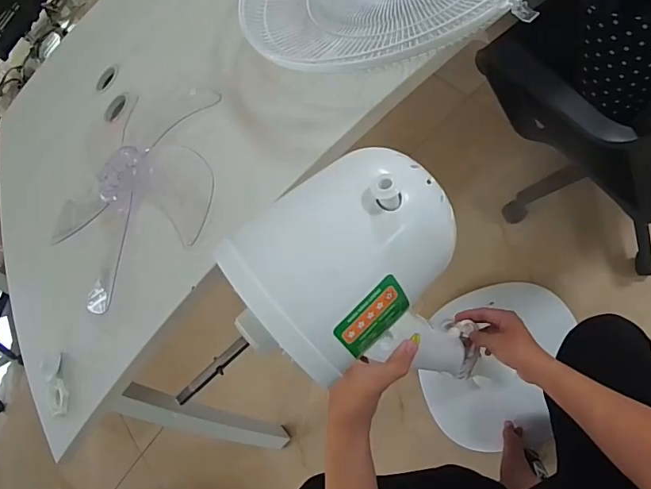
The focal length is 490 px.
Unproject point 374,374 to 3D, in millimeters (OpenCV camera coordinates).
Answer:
(38, 113, 416)

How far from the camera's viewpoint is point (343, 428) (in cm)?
42.9

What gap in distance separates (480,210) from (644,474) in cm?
95.8

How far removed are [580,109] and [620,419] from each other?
0.441m

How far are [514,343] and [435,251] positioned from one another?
1.117 ft

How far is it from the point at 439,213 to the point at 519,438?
871mm

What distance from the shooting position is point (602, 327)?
25.33 inches

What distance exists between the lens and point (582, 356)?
64.0cm

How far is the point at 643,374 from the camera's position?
0.566m

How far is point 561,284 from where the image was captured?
108.7cm

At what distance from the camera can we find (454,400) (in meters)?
1.073

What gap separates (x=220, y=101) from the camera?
26.63 inches

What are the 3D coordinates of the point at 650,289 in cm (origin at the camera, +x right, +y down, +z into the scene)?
(76.4, 12.6, 97.3)

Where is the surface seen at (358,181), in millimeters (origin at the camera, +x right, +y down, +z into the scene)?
(20, -38, 294)

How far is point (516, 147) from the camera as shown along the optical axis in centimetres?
131.8

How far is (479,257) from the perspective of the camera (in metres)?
1.193
